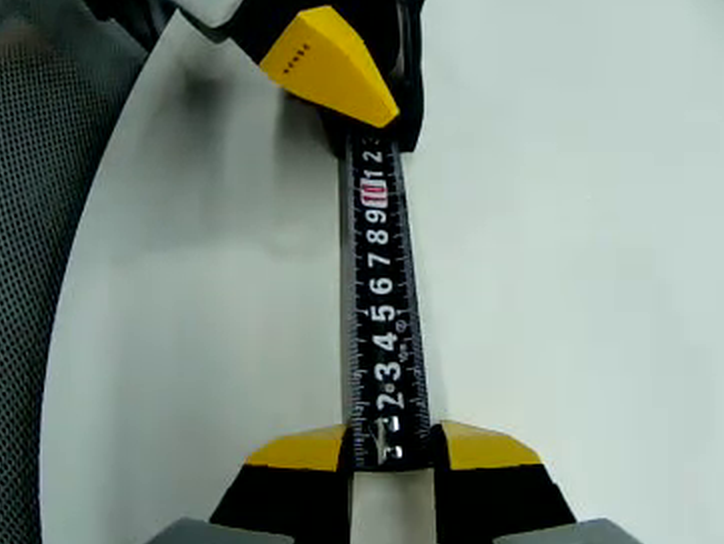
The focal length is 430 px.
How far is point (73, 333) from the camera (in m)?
0.148
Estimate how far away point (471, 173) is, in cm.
17.8
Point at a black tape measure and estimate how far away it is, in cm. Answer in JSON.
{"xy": [389, 407], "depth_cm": 11.5}
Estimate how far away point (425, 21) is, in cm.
24.7
